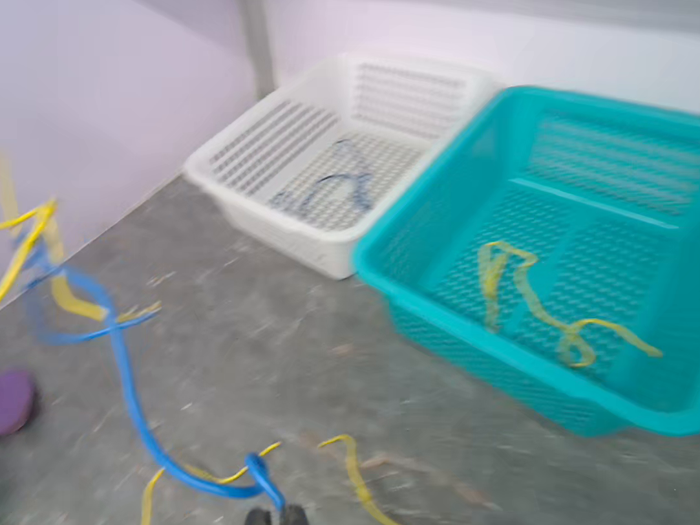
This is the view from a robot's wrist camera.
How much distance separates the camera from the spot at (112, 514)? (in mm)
352 mm

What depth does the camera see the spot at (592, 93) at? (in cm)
59.0 cm

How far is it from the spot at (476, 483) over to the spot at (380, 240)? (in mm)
209 mm

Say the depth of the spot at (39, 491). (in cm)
36.5 cm

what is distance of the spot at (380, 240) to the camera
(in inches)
16.7 in

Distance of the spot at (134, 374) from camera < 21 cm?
no

